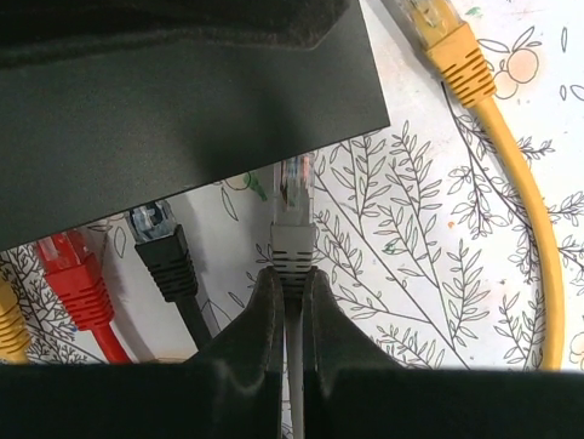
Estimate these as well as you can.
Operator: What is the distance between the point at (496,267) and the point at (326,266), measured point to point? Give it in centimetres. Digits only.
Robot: 5.9
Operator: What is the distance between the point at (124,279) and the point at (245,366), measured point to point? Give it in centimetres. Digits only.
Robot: 9.7
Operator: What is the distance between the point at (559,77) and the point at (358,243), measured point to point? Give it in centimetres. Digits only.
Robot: 8.1
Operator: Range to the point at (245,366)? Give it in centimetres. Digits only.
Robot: 7.6
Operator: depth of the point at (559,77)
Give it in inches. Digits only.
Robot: 5.7
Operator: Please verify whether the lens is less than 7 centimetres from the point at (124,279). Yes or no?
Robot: no
